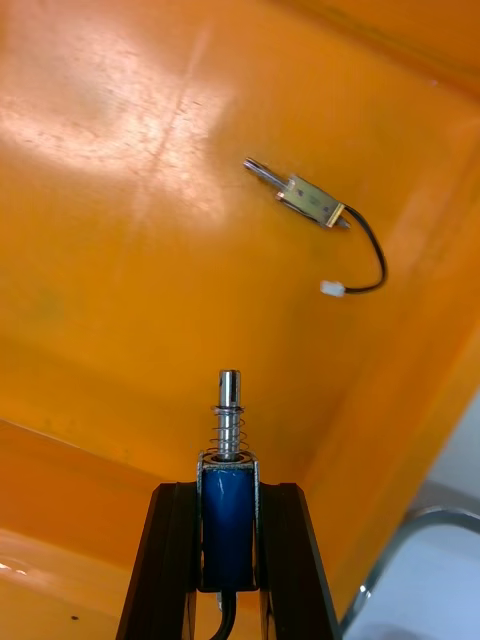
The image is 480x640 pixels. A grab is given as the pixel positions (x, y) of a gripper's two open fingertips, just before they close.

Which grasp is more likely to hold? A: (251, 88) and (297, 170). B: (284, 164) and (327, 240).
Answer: B

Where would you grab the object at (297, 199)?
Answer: [[288, 233], [326, 170]]

